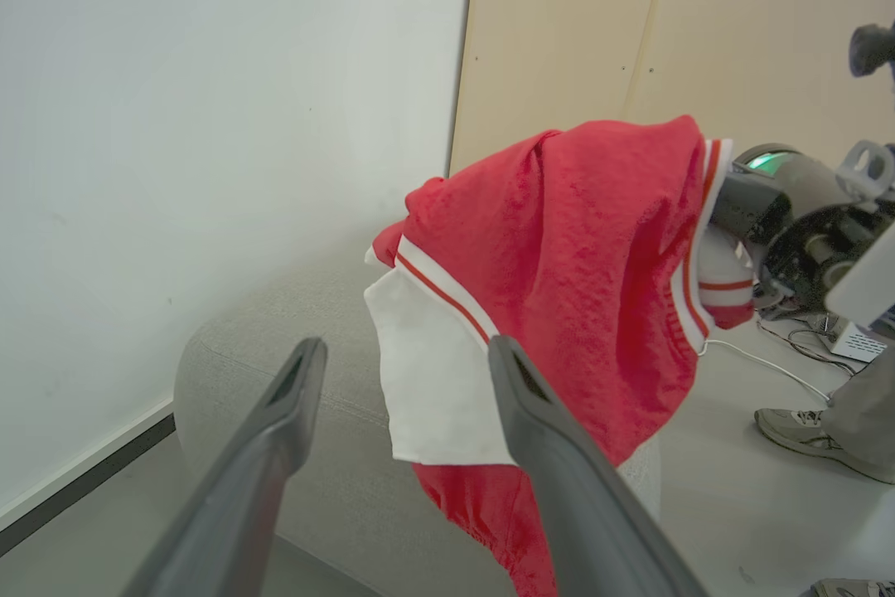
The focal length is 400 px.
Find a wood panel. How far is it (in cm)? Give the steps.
Location: (554, 57)
Edges: (459, 87), (630, 87)
Span in the image = 630 - 459 = 171 px
Actual span: about 53.1 cm
Depth = focal length * actual span / span in the image = 400 * 53.1 / 171 = 124.2 cm
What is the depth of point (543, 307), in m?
0.180
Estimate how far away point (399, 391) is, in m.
0.251
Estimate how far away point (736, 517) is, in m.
0.691
